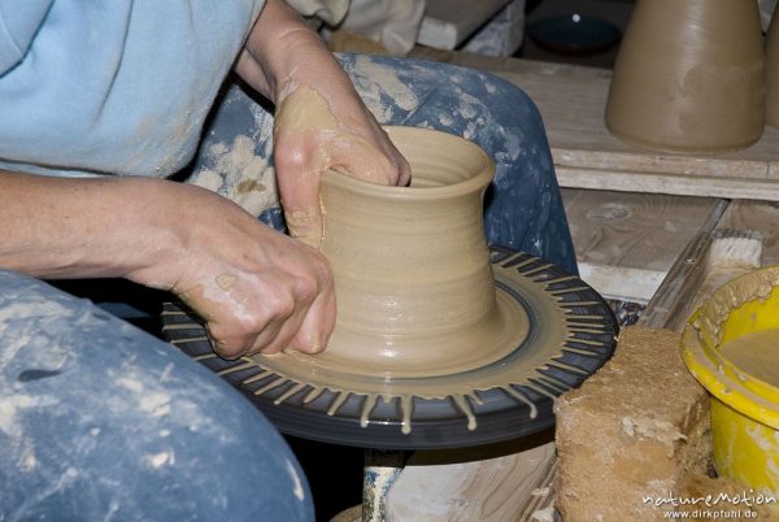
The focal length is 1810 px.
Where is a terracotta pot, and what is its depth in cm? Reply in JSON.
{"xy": [414, 265], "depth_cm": 142.5}
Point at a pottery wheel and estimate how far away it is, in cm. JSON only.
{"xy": [431, 399], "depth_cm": 136.7}
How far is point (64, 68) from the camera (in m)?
1.365
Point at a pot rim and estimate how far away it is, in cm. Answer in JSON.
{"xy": [418, 191], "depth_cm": 138.8}
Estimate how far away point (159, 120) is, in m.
1.458
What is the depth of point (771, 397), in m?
1.336
